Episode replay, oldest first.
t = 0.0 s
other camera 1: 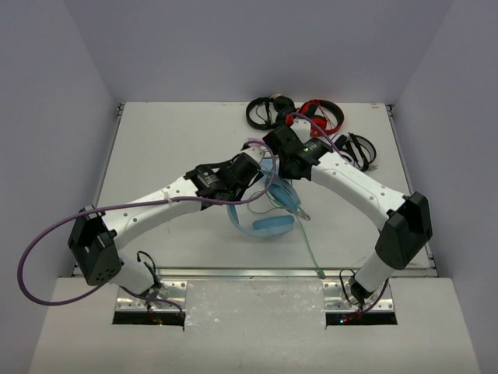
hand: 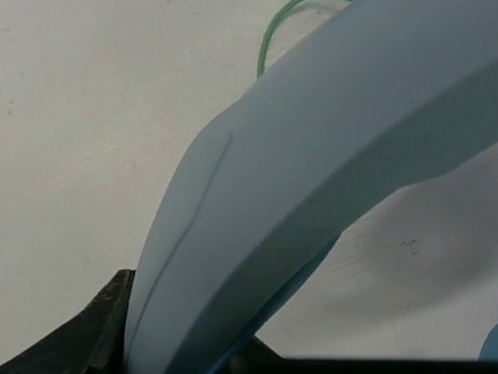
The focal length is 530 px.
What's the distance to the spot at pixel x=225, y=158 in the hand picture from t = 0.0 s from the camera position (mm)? About 88 millimeters
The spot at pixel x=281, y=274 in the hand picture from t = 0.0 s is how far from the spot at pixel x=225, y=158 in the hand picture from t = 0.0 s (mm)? About 24 millimeters
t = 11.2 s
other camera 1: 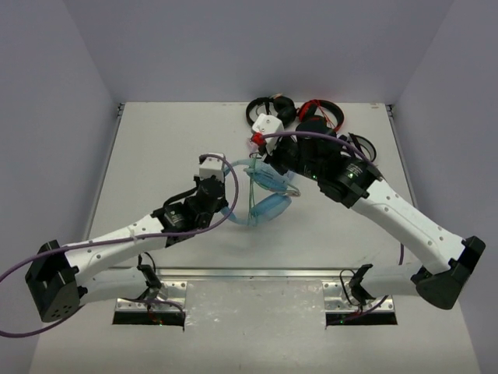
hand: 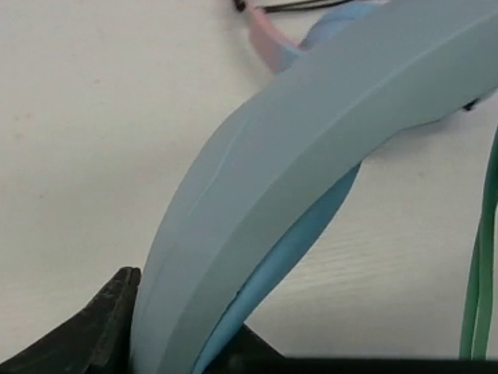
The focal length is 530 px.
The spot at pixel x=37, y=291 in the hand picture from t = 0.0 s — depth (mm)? About 326 millimeters
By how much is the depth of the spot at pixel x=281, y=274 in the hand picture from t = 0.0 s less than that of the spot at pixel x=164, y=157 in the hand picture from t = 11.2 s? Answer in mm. 274 millimeters
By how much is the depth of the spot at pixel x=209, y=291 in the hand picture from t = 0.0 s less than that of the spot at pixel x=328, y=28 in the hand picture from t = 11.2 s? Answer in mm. 251 millimeters
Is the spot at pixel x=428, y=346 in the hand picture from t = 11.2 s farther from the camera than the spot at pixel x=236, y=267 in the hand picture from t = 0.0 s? Yes
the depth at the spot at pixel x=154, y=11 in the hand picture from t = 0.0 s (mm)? About 300 millimeters
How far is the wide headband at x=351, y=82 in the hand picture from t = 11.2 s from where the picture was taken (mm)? About 75 millimeters
